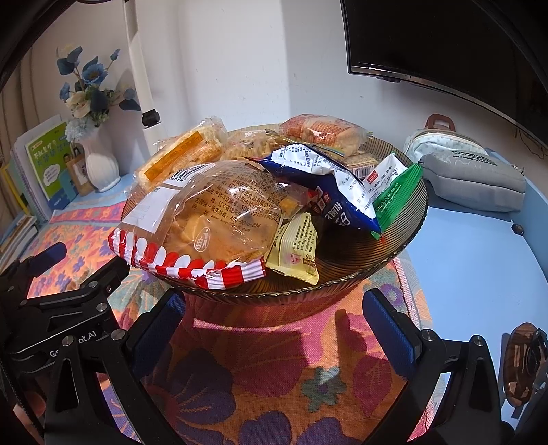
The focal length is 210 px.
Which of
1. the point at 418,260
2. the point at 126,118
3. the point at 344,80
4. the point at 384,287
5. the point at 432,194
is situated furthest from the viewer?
the point at 126,118

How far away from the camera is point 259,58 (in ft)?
0.908

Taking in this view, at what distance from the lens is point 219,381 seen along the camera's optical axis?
0.336 feet

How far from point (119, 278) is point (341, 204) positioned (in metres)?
0.162

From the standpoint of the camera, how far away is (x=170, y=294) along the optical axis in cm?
9.1

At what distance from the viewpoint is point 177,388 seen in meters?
0.097

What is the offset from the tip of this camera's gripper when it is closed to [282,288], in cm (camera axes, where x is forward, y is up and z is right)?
(0.7, -0.3, 0.4)

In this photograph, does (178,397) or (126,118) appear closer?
(178,397)

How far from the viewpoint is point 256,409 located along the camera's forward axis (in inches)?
3.48

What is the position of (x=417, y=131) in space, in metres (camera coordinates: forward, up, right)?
(0.272, 0.168, 0.247)

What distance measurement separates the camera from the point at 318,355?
112mm

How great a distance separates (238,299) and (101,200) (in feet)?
1.523

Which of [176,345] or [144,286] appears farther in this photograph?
[144,286]

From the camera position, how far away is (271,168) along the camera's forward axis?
0.128 meters

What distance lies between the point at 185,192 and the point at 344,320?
0.126m

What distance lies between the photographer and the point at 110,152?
1.326ft

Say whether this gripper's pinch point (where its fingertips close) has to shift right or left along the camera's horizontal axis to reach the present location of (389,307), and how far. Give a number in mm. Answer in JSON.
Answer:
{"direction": "right", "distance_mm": 53}

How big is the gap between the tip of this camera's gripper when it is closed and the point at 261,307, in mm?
27

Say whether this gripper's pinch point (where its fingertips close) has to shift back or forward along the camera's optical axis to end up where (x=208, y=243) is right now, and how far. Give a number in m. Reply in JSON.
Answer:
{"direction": "back", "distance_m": 0.038}

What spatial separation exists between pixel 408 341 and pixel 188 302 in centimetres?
15.1

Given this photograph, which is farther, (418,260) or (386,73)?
(386,73)

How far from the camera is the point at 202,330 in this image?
0.432 ft

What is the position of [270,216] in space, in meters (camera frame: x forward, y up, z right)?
(0.111, 0.006, -0.002)

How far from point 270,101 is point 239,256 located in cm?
34.1

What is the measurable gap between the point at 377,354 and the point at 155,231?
0.146 m

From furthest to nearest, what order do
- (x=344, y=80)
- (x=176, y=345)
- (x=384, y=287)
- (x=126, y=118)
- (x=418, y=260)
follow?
(x=126, y=118), (x=344, y=80), (x=418, y=260), (x=384, y=287), (x=176, y=345)

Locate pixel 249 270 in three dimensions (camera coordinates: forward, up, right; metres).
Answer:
(0.080, -0.016, -0.009)
